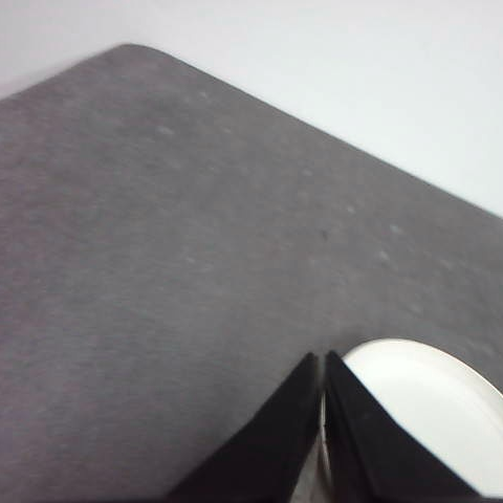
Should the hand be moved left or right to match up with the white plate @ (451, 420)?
right
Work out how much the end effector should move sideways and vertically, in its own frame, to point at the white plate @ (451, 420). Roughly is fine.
4 in to the right, 8 in down
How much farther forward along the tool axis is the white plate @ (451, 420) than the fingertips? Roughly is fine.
9 in
